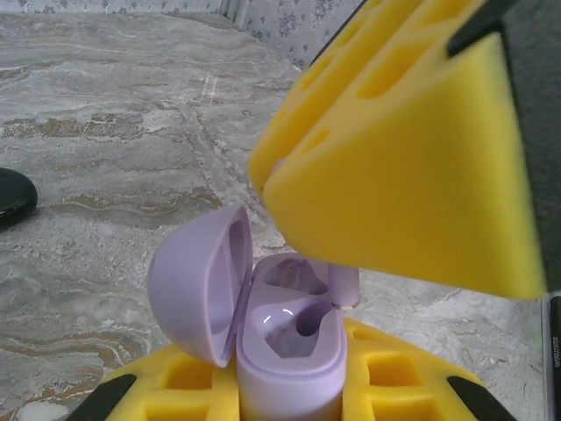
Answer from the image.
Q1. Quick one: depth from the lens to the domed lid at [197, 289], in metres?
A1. 0.055

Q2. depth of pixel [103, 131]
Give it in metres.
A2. 0.332

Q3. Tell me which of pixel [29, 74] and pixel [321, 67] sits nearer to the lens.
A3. pixel [321, 67]

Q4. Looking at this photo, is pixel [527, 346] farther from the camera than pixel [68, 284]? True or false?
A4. true

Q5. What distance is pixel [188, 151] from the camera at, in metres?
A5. 0.360

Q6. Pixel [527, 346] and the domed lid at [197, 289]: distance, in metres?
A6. 0.422

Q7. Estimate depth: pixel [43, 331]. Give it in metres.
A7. 0.200

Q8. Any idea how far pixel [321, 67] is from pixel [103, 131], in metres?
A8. 0.316

